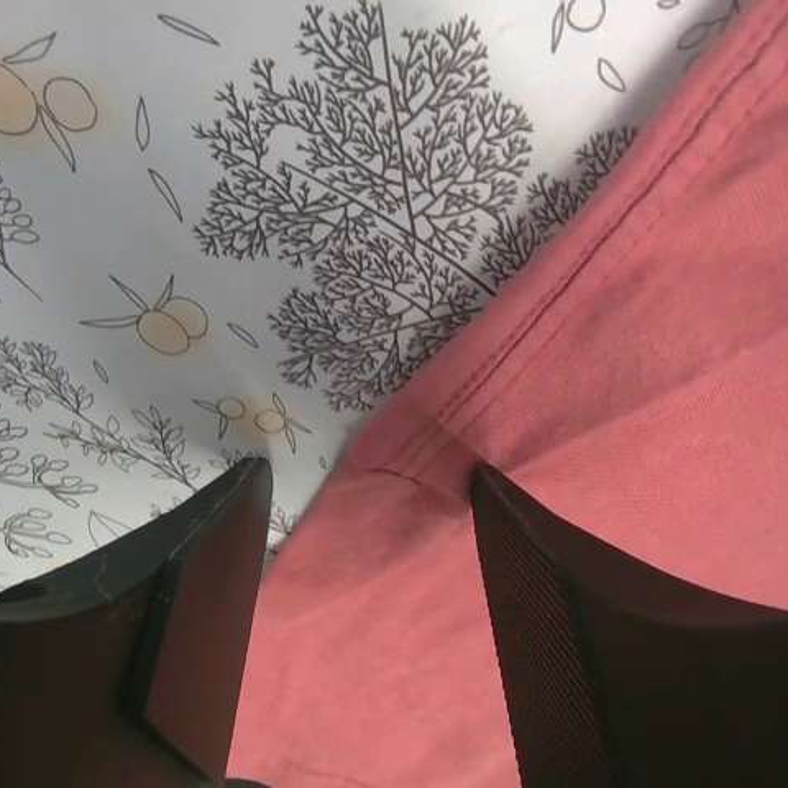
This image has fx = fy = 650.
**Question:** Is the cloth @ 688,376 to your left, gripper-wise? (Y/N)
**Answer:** N.

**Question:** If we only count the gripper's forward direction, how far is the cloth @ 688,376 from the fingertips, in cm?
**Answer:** Approximately 0.8 cm.

